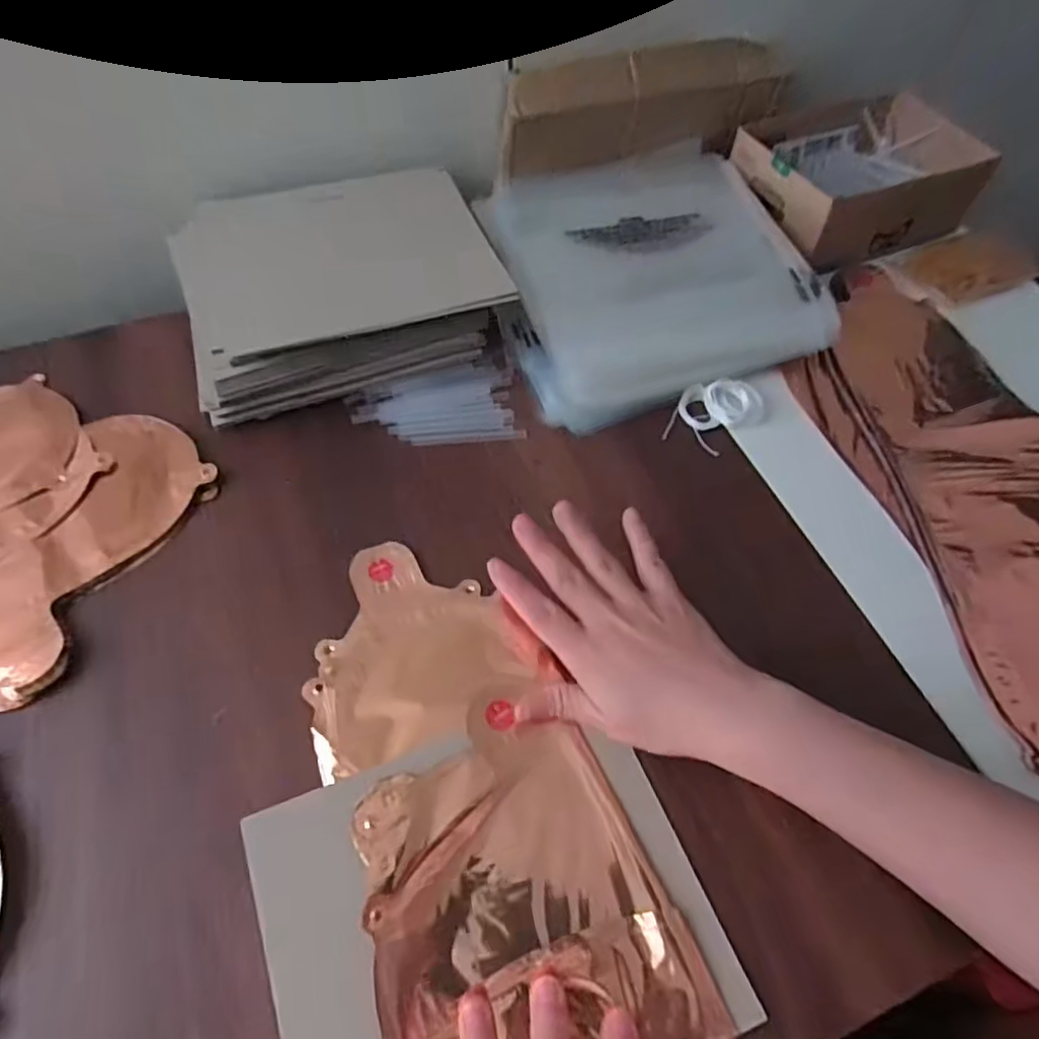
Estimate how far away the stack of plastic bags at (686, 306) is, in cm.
49.6
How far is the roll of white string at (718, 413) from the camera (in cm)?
44.6
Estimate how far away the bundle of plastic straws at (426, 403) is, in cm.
45.2
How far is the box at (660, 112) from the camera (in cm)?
51.7
